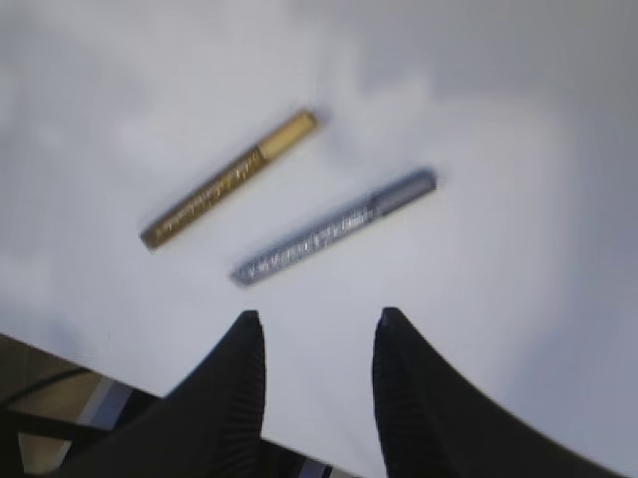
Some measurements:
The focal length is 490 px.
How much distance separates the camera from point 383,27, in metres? 0.235
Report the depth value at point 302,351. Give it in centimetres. 29.8
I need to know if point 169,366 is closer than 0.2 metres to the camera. Nope.
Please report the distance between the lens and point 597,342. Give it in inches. 10.0
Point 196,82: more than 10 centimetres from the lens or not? Yep.
